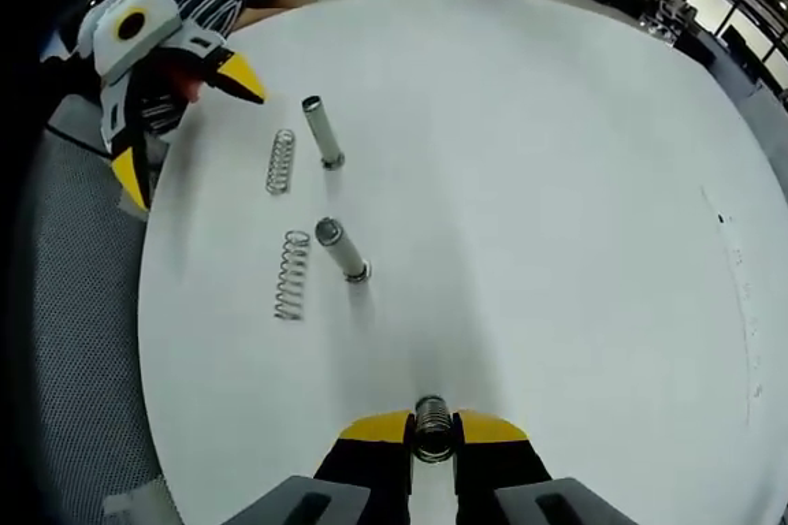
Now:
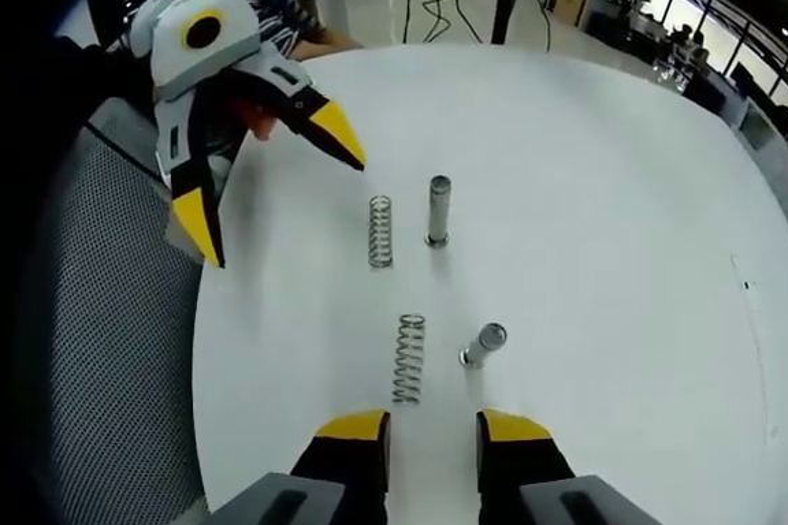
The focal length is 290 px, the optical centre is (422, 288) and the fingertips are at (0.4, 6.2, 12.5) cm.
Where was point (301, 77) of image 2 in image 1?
[213, 40]
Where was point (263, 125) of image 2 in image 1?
[191, 88]
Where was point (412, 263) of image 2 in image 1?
[307, 185]
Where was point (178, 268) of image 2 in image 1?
[128, 232]
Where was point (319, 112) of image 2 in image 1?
[226, 64]
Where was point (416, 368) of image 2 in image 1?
[298, 283]
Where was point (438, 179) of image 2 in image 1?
[312, 99]
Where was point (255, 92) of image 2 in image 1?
[179, 61]
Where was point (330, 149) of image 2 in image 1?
[238, 93]
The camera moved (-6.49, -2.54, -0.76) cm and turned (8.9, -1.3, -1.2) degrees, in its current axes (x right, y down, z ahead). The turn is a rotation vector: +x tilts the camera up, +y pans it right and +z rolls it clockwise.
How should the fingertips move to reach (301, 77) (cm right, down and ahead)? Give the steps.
Same point in image 1: (213, 40)
Lens distortion: too large to triangulate
Depth by eye ≈ 14.6 cm
Right of the camera ≈ -8.2 cm
Down from the camera ≈ -14.4 cm
Offset = (right, down, depth) − fingertips = (-8.2, -14.4, 14.6) − (0.4, 6.2, 12.5) = (-8.6, -20.6, 2.1) cm
Between the fingers? no
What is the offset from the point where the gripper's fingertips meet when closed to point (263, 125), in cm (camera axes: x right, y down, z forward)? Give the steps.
Same point in image 1: (191, 88)
Lens distortion: too large to triangulate
Depth by eye ≈ 17.4 cm
Right of the camera ≈ -12.4 cm
Down from the camera ≈ -12.7 cm
Offset = (right, down, depth) − fingertips = (-12.4, -12.7, 17.4) − (0.4, 6.2, 12.5) = (-12.8, -18.9, 4.9) cm
Between the fingers? no
